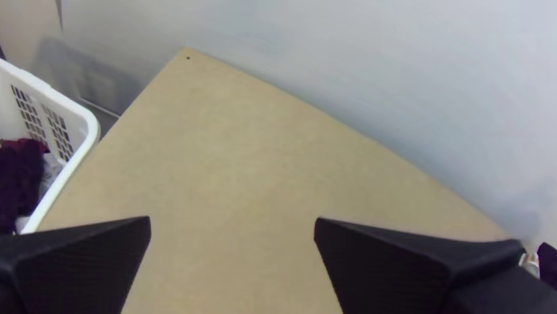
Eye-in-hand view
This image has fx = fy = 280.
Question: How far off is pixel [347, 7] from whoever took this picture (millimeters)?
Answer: around 370 millimeters

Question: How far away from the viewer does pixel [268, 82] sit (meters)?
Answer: around 0.526 meters

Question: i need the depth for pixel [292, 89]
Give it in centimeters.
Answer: around 52.8 centimeters

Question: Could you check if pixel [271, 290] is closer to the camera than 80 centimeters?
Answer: yes

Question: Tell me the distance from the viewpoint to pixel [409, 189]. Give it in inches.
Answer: around 20.2 inches

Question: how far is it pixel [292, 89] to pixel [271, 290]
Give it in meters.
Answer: around 0.359 meters

